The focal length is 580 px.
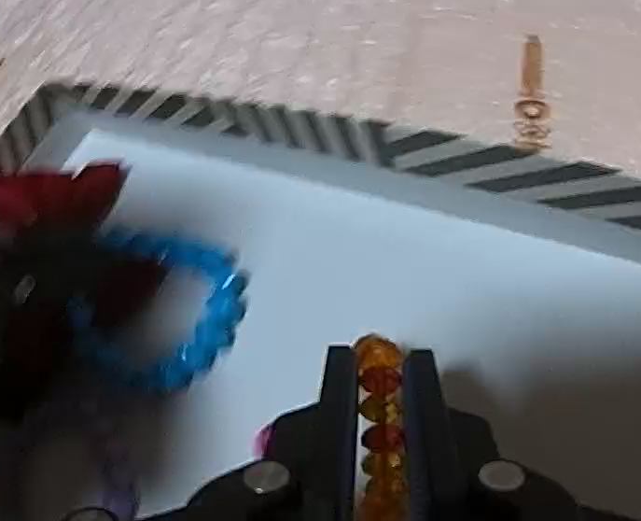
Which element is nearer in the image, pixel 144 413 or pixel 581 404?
pixel 581 404

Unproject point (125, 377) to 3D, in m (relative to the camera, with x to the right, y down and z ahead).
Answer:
(-0.065, 0.039, 0.179)

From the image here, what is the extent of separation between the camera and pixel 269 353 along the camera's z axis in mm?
168

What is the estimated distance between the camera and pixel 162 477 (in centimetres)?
15.9

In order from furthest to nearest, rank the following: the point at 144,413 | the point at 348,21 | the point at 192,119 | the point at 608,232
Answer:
the point at 348,21
the point at 192,119
the point at 144,413
the point at 608,232

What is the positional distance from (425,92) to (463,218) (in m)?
0.066

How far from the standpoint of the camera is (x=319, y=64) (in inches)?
9.30

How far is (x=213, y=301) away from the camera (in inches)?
7.09

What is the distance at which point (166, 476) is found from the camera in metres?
0.159

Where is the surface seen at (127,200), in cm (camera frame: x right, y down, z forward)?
(-8.0, -2.4, 22.6)

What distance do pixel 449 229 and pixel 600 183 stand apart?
5.2cm

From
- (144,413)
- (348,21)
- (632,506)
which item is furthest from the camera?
(348,21)

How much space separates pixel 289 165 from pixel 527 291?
89 mm

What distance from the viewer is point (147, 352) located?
0.602ft

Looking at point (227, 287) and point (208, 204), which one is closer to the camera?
point (227, 287)

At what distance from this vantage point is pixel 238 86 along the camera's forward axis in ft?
0.811

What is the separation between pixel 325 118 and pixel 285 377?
0.245 ft

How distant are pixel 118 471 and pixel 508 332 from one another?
0.125 meters

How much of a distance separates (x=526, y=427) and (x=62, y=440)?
149mm

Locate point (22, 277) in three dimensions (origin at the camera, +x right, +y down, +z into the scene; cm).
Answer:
(-8.1, 0.6, 14.1)

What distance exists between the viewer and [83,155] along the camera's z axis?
0.254 m

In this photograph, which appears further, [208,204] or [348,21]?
[348,21]

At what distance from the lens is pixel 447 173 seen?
151mm
